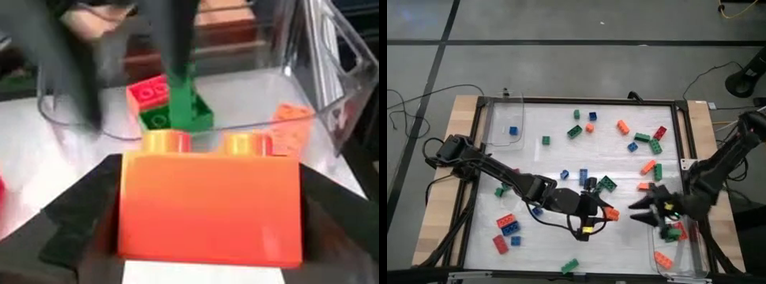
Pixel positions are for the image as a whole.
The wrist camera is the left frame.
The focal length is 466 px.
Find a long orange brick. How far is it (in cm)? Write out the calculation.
Position in the image: (210, 205)
Opposite edges: (121, 194), (299, 201)
Span in pixels = √((299 - 121)² + (201 - 194)²) = 178 px
True span ≈ 3.2 cm
Depth = focal length · true span / span in pixels = 466 · 3.2 / 178 = 8.4 cm
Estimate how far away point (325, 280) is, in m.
0.073
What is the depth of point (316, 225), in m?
0.076
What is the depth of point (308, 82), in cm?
47.5
